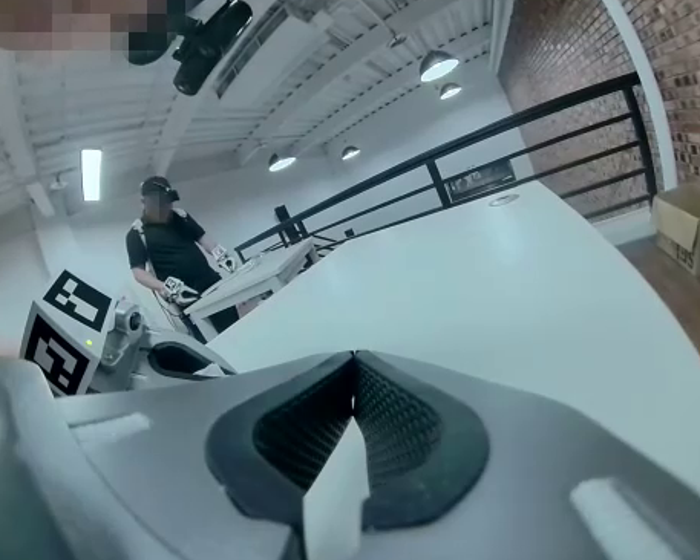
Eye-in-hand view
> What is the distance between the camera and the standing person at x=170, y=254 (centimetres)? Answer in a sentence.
Its depth is about 121.0 cm.
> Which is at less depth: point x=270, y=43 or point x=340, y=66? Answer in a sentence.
The closer one is point x=270, y=43.
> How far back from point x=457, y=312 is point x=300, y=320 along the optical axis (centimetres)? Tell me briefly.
Just about 15.5 cm.
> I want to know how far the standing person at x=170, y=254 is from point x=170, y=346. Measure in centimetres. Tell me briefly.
Approximately 138.7 cm.
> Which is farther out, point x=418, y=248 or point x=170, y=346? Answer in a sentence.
I'd go with point x=418, y=248.
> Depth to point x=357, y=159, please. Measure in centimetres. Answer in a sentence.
It's 584.0 cm away.
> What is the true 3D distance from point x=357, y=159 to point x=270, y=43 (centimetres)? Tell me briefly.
About 463.9 cm, straight-line.
